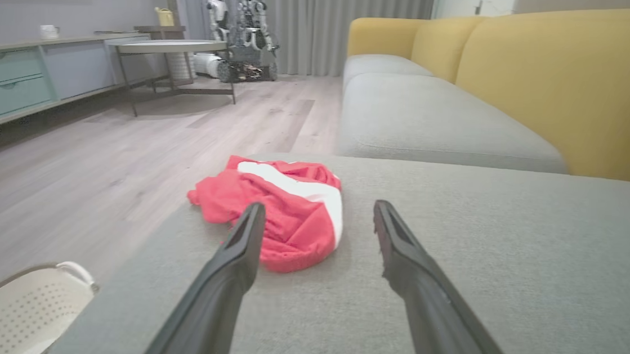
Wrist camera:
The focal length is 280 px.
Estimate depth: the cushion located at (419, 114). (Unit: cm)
Somewhere near 80.1 cm.
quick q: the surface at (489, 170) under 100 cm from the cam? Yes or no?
yes
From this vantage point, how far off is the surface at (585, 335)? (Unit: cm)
20.9 cm.
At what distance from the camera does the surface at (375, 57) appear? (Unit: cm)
Maybe 234.0 cm.
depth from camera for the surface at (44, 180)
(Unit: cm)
Looks like 116.5 cm.
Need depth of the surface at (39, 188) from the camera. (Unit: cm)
Approximately 111.7 cm.
